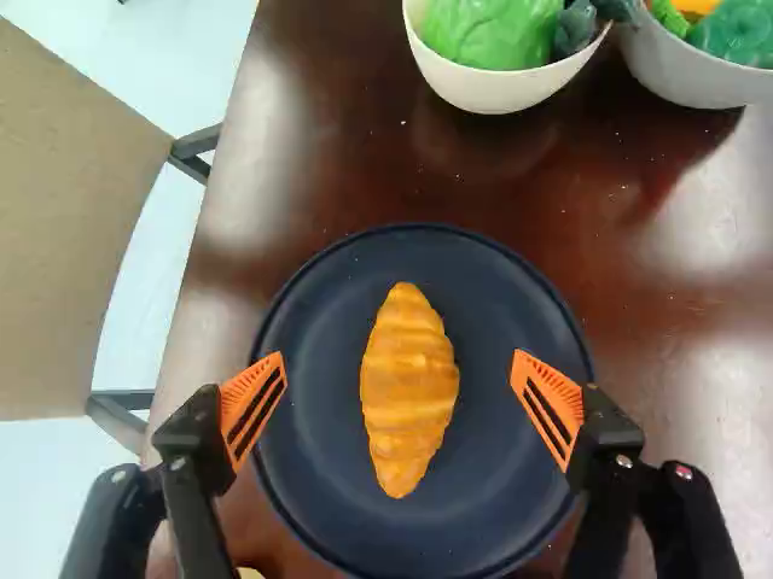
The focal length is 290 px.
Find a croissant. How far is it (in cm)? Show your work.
Pixel: (408, 387)
Endpoints: (409, 284), (409, 492)
Size in pixels = 492 - 284 = 208 px
Actual size: about 14.0 cm
Depth = focal length * actual size / size in pixels = 290 * 14.0 / 208 = 19.5 cm
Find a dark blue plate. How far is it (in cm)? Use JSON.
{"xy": [484, 513], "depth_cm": 19.6}
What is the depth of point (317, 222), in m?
0.268
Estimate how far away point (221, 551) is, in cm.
8.0
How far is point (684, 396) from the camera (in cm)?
20.2
